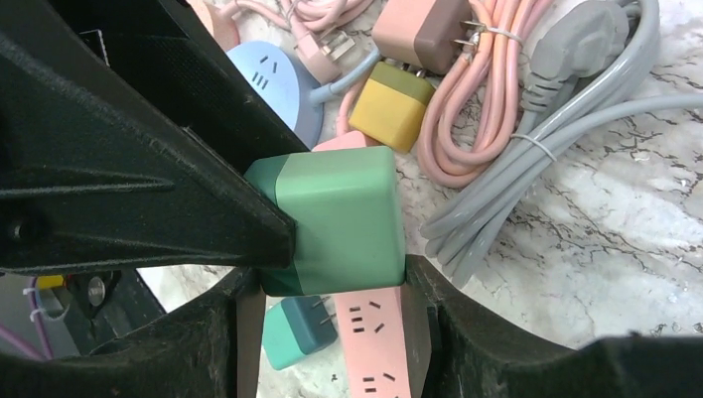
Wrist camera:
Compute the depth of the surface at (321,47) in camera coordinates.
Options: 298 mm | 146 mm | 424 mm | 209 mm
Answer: 298 mm
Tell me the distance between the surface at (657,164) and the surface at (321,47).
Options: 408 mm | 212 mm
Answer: 212 mm
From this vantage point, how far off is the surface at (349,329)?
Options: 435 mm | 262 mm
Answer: 262 mm
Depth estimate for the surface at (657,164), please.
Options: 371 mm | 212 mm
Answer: 212 mm
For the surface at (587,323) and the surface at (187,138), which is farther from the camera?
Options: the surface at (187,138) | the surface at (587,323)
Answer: the surface at (587,323)
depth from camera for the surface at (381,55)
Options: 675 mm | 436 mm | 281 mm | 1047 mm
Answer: 281 mm
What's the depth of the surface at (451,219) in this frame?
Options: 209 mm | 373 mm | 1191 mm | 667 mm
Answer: 209 mm
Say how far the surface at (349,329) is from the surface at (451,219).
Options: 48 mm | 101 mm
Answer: 101 mm
